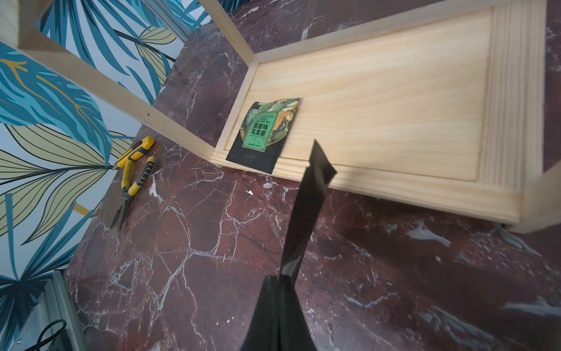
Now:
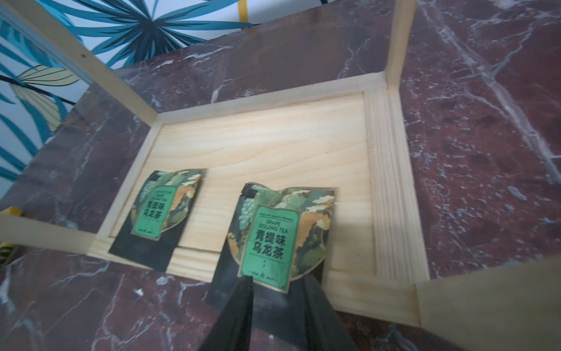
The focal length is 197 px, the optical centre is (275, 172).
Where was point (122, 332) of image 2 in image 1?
[240, 216]
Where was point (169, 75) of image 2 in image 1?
[256, 21]
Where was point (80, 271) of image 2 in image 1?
[203, 178]
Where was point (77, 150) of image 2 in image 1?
[185, 95]
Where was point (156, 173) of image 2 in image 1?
[257, 103]
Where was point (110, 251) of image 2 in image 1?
[227, 159]
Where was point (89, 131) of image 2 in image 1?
[191, 80]
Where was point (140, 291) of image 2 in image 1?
[251, 192]
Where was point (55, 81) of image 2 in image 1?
[161, 40]
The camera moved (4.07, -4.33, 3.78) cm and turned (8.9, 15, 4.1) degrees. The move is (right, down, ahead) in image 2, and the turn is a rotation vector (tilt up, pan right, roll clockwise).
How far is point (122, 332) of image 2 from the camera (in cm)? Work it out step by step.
In image 1: (240, 216)
Lens distortion: small, but non-square pixels can throw off triangulation
Depth ≈ 18.1 cm
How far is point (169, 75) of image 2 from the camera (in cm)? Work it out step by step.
In image 1: (256, 21)
Lens distortion: small, but non-square pixels can throw off triangulation
Depth ≈ 39.2 cm
